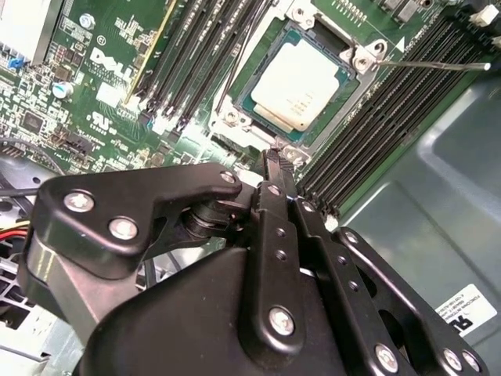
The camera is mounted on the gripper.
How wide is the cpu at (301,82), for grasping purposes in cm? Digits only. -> 4.2
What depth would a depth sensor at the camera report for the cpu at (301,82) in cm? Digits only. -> 18.4
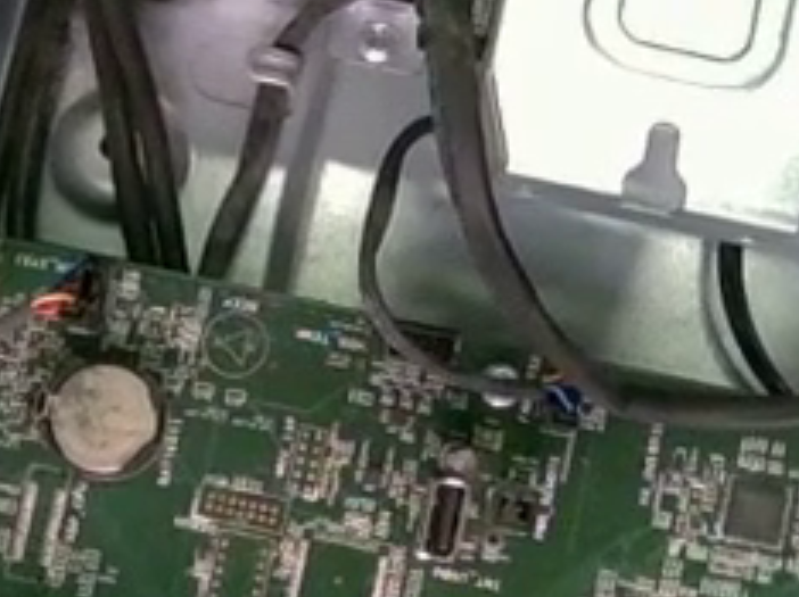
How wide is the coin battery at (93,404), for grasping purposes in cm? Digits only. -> 2.1
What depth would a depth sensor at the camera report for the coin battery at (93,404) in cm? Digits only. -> 25.0
